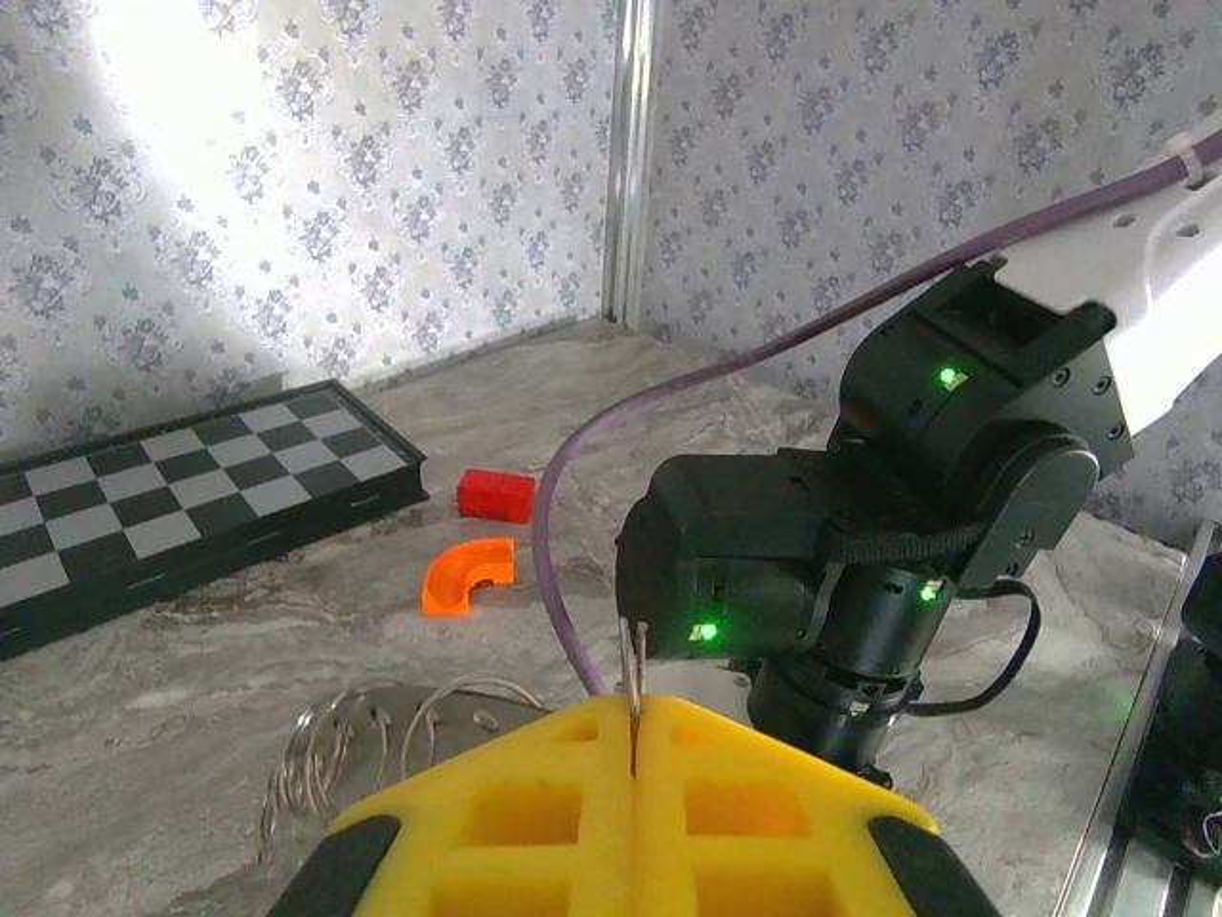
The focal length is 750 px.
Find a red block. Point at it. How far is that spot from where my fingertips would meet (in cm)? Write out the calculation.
Where the fingertips would meet: at (630, 741), depth ≈ 9.3 cm
Red block: at (489, 495), depth ≈ 61.5 cm
Ahead = object depth − fingertip depth = 61.5 − 9.3 = 52.2 cm
Right of the fingertips ≈ -10.8 cm
Down from the fingertips ≈ -0.6 cm
Straight-line distance = √(ahead² + right² + down²) = √(52.2² + (-10.8)² + (-0.6)²) = 53.3 cm
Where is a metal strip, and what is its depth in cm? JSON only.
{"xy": [638, 29], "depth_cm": 89.7}
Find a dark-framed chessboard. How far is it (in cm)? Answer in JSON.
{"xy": [117, 524], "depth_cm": 52.3}
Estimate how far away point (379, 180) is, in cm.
74.8
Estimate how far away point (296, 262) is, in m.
0.72
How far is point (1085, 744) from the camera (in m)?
0.47
